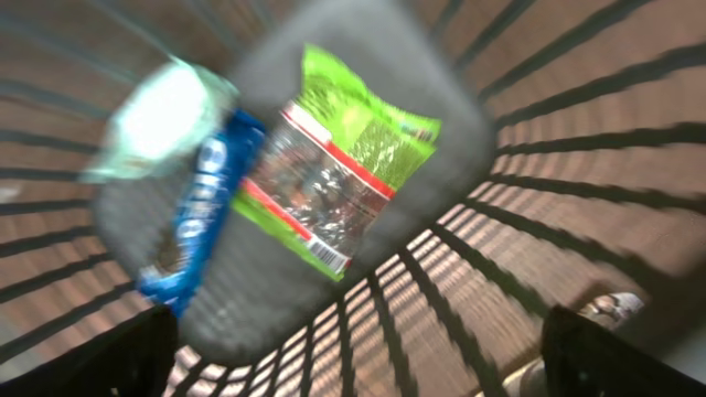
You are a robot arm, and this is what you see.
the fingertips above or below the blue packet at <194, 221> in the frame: below
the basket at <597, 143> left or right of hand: right
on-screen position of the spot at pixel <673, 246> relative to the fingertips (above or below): above
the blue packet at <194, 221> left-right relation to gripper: left
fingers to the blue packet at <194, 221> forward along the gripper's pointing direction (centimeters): 19.3
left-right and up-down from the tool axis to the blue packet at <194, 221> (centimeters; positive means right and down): (-13.5, 7.8)
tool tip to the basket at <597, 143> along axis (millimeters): 128
